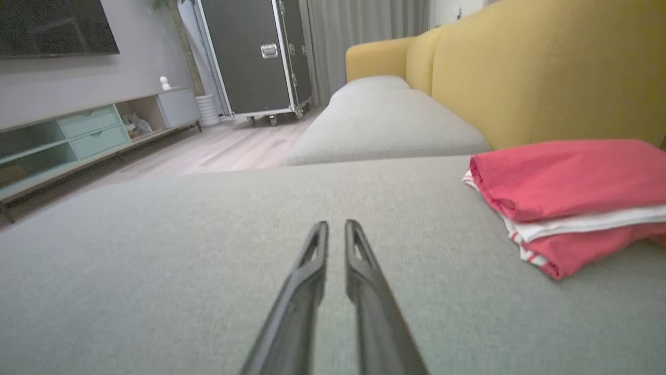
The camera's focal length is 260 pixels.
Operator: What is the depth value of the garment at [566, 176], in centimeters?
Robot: 24.0
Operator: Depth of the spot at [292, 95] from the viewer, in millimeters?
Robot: 2569
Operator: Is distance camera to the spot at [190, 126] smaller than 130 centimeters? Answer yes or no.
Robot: no
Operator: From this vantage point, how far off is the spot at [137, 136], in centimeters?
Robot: 228.0
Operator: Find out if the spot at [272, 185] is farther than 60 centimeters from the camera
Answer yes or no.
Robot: no
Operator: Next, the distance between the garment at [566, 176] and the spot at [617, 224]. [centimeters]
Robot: 6.5
